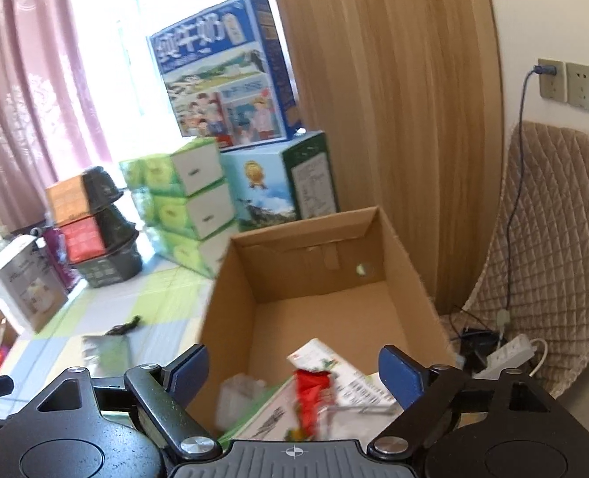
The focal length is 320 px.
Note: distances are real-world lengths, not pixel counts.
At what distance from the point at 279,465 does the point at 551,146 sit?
70.0cm

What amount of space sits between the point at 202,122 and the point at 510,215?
0.68m

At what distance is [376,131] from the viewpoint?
0.68 metres

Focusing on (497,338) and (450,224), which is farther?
(450,224)

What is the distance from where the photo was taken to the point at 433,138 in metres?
0.70

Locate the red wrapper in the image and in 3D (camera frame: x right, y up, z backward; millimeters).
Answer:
(312, 389), at (17, -139, -283)

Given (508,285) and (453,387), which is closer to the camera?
(453,387)

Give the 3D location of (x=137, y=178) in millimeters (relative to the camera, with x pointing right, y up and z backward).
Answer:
(-318, 129, -614)

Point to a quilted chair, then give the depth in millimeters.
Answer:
(568, 248), 464 millimeters

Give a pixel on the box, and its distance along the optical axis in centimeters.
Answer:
(228,310), 38.8 centimeters

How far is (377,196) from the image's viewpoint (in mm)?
756

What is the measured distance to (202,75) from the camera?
0.53 metres

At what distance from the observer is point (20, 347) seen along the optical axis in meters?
0.54

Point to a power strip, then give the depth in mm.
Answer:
[511, 354], 556 mm

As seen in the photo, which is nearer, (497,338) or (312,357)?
(312,357)

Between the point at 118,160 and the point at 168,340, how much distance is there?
16.67 inches

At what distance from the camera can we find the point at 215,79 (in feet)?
1.74

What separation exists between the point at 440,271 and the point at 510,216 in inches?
11.41

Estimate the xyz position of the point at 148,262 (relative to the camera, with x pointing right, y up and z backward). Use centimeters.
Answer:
(-35.0, -5.1, -73.9)

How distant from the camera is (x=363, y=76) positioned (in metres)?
0.62

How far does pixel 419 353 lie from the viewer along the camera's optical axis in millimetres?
322

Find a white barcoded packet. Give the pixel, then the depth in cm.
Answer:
(356,387), 29.5 cm
